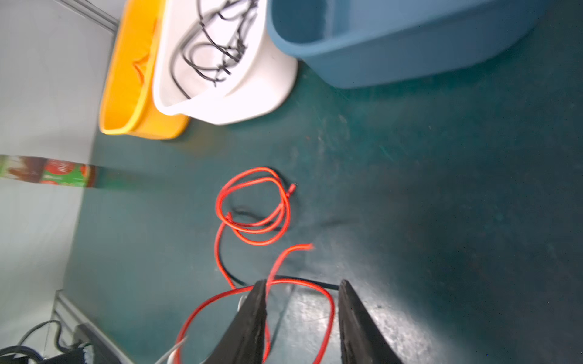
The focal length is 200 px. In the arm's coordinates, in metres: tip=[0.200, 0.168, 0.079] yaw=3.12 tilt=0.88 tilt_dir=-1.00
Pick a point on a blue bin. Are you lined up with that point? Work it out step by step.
Blue bin: at (365, 42)
Going straight down, the gripper lands at: (351, 268)
Gap right in the image: about 0.038 m
Gap up in the image: about 0.112 m
Image right, in the arm's axes = (cos(yaw), sin(yaw)) = (cos(3.12), sin(3.12)) = (-1.000, 0.022)
Image up, in the arm's axes = (-sin(yaw), cos(yaw)) = (-0.022, -1.000)
Move = gap right * image right + gap up * image up = 0.038 * (-1.000, 0.022) + 0.112 * (-0.022, -1.000) = (-0.040, -0.111) m
Target = tip + move = (0.200, 0.168) + (-0.040, -0.111) = (0.160, 0.057) m
Distance to move = sqrt((-0.040)^2 + (-0.111)^2) = 0.118 m
Lined up (within 0.02 m)? 0.118 >= 0.02, so no
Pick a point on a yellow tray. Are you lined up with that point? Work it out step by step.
Yellow tray: at (124, 97)
Going straight down, the gripper lands at: (351, 268)
Gap right in the image: about -0.367 m
Gap up in the image: about 0.229 m
Image right, in the arm's axes = (cos(yaw), sin(yaw)) = (cos(3.12), sin(3.12)) = (-1.000, 0.022)
Image up, in the arm's axes = (-sin(yaw), cos(yaw)) = (-0.022, -1.000)
Move = gap right * image right + gap up * image up = -0.367 * (-1.000, 0.022) + 0.229 * (-0.022, -1.000) = (0.362, -0.237) m
Target = tip + move = (0.200, 0.168) + (0.362, -0.237) = (0.562, -0.069) m
Distance to move = sqrt(0.362^2 + (-0.237)^2) = 0.433 m
Lined up (within 0.02 m)? 0.433 >= 0.02, so no
